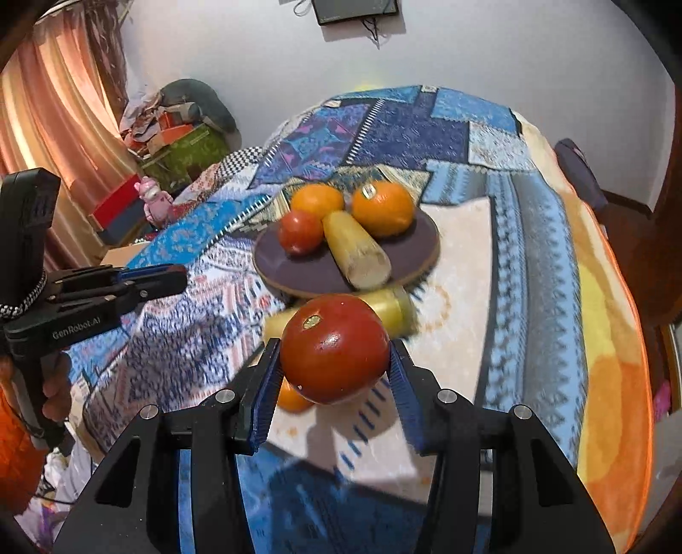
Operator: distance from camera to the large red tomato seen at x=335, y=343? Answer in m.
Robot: ~0.095 m
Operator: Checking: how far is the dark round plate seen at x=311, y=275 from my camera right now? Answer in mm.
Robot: ~248 mm
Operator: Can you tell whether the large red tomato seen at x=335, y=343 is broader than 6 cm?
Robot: no
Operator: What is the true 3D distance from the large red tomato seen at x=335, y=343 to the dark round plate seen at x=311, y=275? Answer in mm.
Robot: ~156 mm
